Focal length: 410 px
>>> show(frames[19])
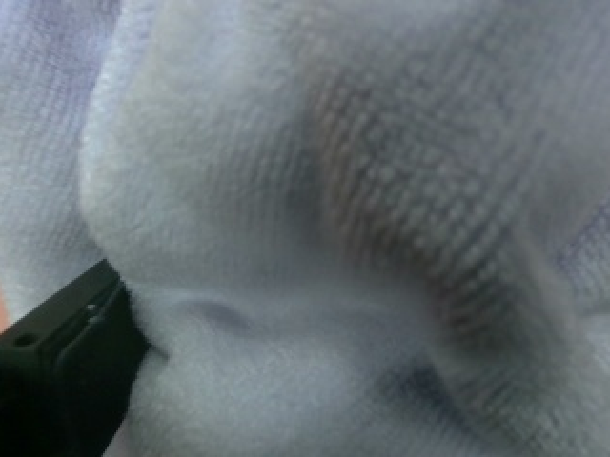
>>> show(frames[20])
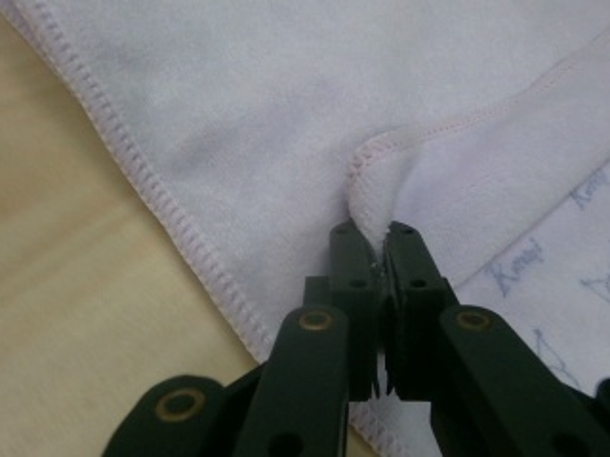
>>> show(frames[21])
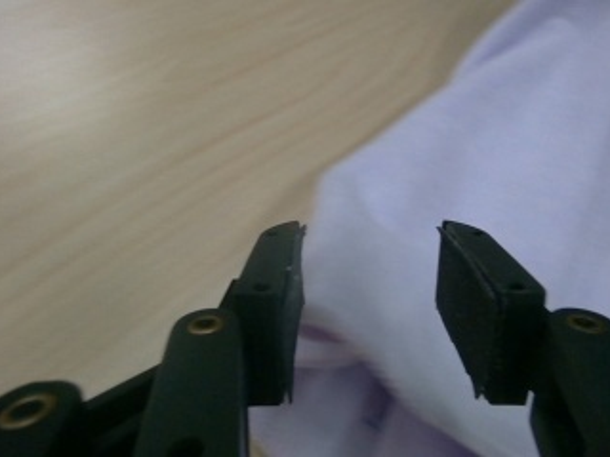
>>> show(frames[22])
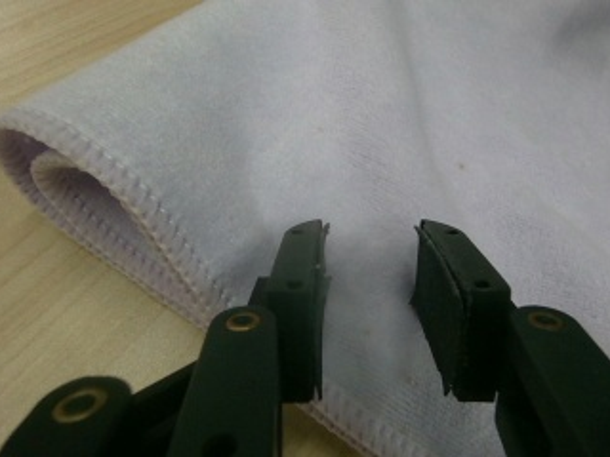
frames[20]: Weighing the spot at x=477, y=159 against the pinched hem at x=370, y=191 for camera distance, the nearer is the pinched hem at x=370, y=191.
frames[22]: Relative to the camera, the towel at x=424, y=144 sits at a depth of 0.139 meters.
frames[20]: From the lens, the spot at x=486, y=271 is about 0.116 meters away.
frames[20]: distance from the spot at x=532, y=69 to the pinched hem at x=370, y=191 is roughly 0.124 meters
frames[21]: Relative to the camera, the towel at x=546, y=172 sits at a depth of 0.229 meters.
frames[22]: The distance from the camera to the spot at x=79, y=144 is 0.081 meters.
